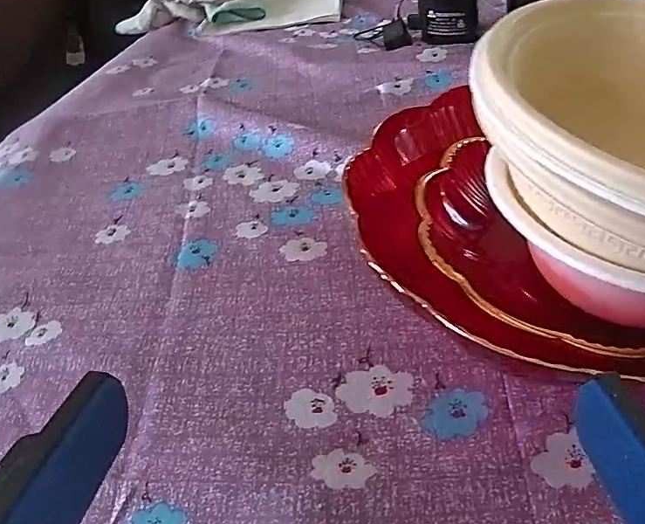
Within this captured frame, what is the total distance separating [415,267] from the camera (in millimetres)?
185

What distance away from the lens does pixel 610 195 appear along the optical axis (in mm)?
120

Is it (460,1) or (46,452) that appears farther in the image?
(460,1)

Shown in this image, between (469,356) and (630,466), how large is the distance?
0.382 feet

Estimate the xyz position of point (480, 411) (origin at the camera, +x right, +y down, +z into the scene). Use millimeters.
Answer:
(54, 53, 177)

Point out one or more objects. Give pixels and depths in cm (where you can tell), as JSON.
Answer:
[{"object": "pink bowl", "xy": [609, 291]}, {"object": "large red plate", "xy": [400, 190], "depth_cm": 22.8}]

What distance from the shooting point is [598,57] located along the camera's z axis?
198 millimetres

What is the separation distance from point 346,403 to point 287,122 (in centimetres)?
21.5

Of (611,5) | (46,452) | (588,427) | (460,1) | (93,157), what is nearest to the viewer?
(46,452)

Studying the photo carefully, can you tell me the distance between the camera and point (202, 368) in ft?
0.680

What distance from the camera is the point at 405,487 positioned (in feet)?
0.515

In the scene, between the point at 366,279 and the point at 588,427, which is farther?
the point at 366,279

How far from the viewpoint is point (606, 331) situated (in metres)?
0.174

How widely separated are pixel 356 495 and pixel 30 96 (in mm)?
1457

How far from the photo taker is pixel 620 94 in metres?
0.203

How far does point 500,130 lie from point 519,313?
0.066m

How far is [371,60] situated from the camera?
1.491 ft

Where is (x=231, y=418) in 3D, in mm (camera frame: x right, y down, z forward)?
(-33, 57, 188)
